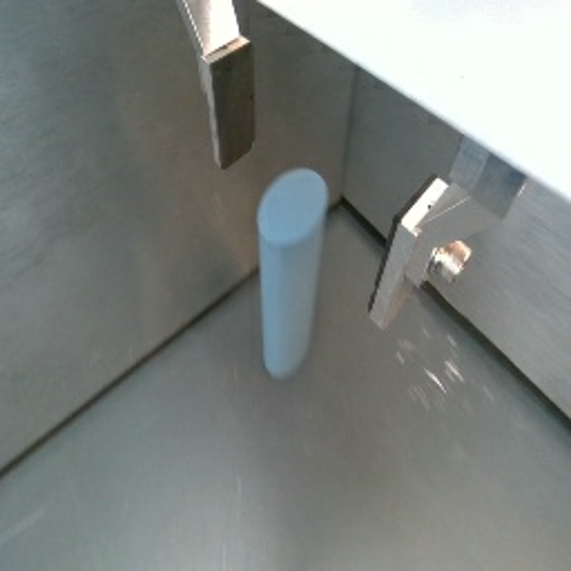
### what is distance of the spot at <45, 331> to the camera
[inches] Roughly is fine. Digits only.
8

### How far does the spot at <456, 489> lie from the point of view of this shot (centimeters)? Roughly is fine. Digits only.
21

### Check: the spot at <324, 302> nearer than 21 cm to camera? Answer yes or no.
No

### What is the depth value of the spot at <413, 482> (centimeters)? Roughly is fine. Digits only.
21

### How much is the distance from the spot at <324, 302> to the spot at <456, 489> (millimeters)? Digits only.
124

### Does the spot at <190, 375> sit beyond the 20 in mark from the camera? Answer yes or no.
No

